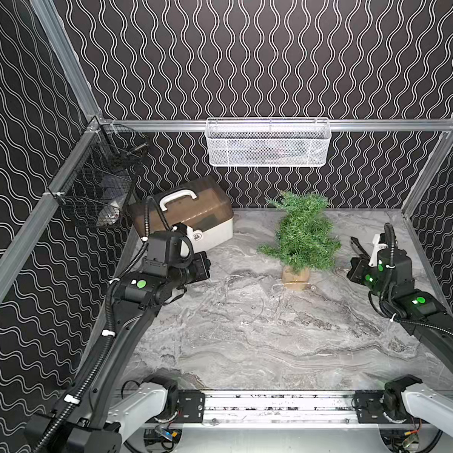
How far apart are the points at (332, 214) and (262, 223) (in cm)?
30.8
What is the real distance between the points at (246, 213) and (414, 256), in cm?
68.9
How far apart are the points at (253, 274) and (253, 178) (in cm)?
40.5
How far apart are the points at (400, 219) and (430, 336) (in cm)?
79.4
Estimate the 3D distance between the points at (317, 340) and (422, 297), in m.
0.399
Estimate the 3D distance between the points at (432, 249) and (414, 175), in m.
0.302
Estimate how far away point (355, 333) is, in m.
0.891
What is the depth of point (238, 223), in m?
1.182
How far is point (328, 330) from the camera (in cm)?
89.6
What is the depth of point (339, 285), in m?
0.998
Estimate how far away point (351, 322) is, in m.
0.913
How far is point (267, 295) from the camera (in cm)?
96.5
